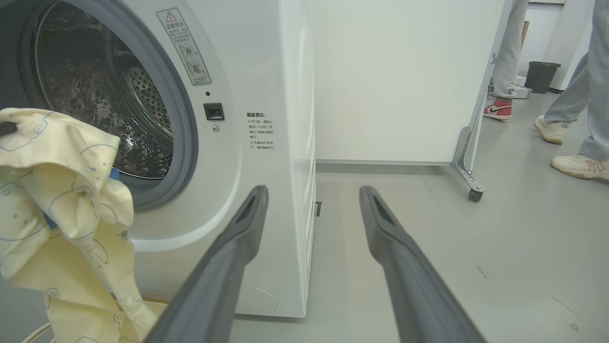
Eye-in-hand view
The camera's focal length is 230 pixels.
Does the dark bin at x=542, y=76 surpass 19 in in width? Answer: nope
